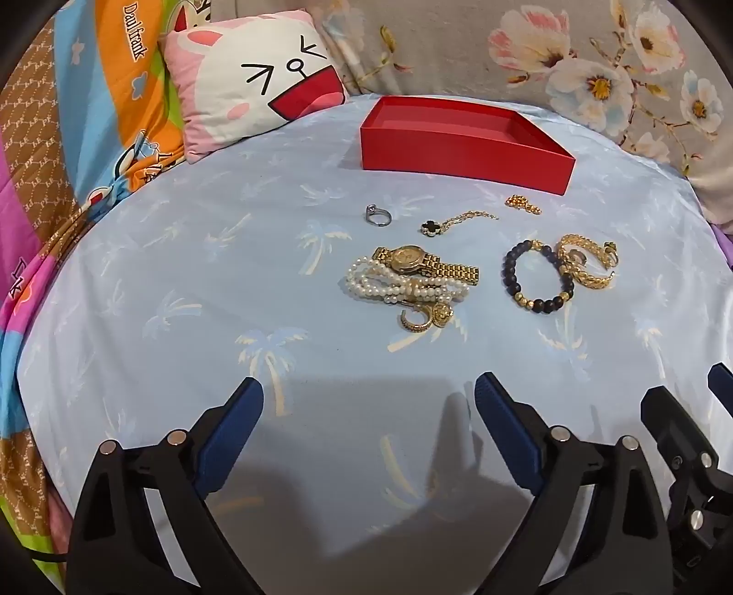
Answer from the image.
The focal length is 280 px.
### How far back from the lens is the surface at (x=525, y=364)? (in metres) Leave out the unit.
0.130

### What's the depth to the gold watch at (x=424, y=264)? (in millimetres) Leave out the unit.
169

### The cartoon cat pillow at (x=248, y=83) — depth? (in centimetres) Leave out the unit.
35.8

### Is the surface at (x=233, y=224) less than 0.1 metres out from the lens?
No.

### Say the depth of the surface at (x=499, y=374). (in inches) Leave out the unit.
5.1

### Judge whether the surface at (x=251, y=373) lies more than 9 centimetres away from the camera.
Yes.

